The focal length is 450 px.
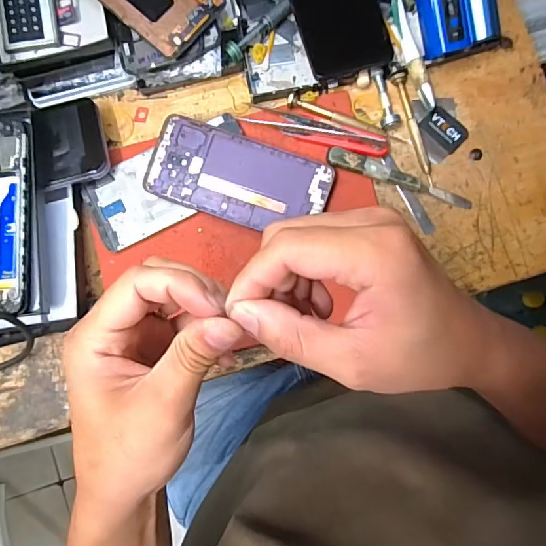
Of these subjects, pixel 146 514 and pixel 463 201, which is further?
pixel 463 201

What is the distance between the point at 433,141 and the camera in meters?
0.408

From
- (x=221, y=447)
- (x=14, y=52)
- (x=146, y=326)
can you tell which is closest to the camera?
(x=146, y=326)

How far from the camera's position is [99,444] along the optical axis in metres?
0.214

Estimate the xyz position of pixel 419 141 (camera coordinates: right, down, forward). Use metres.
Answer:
(0.130, -0.117, 0.403)

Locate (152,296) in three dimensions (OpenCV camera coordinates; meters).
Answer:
(-0.057, 0.011, 0.213)

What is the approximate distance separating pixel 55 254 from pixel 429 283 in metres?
0.321

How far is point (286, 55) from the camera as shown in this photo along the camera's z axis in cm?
41.6

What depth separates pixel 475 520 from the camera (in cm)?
26.7

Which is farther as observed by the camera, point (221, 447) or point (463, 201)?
point (221, 447)

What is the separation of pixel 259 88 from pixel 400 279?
0.294 metres

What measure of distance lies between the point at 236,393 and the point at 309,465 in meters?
0.225

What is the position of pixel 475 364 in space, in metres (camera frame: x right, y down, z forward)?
(0.094, 0.043, 0.211)

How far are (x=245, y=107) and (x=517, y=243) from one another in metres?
0.271

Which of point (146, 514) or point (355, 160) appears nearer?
point (146, 514)

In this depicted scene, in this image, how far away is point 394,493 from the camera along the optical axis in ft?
1.014

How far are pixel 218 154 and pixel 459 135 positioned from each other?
0.214 metres

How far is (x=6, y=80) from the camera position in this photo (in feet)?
1.277

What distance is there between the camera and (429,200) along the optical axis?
0.404 meters

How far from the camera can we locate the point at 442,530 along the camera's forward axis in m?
0.269

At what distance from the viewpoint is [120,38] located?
37.9cm

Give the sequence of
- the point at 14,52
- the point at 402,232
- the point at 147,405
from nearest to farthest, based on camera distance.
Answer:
the point at 402,232 → the point at 147,405 → the point at 14,52

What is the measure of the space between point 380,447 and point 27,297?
0.301 metres
